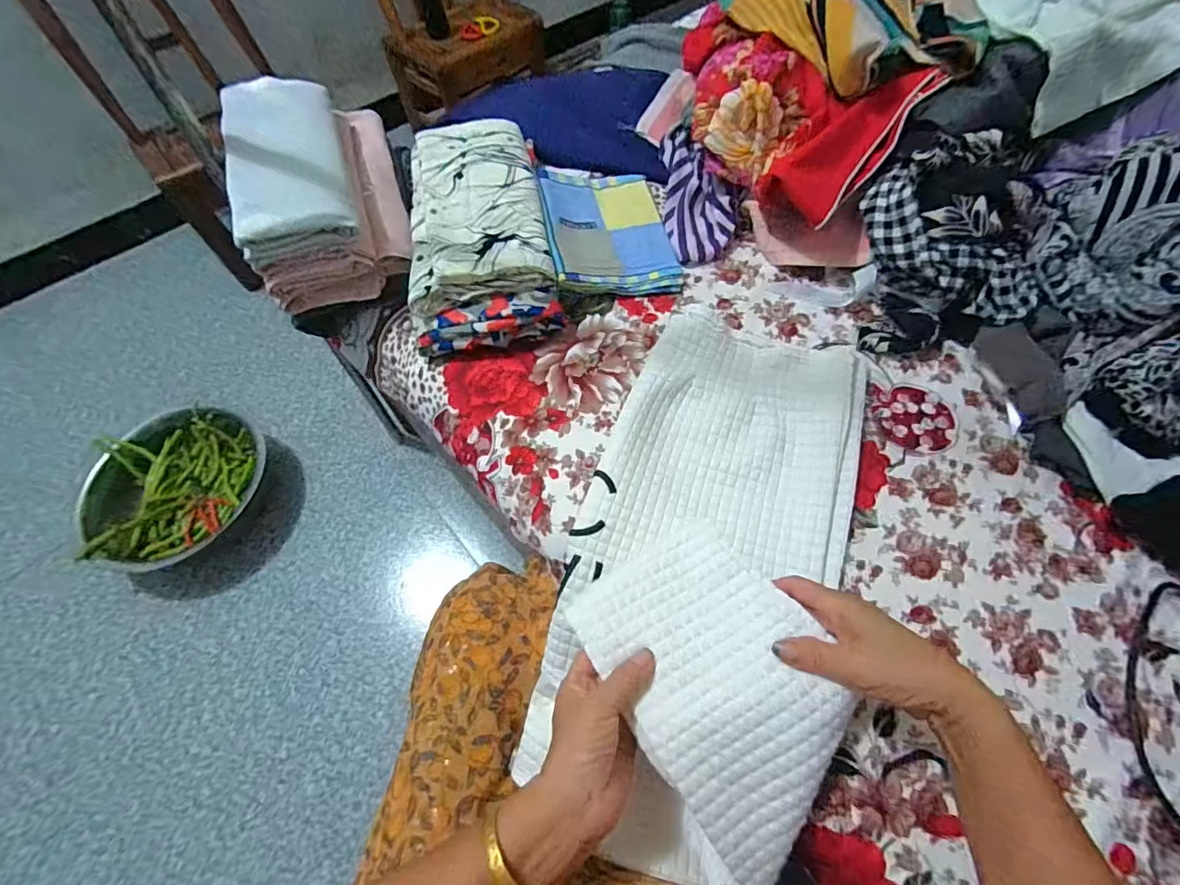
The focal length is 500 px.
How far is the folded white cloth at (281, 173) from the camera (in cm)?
52.8
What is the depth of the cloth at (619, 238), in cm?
59.9
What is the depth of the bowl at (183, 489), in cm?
93.0
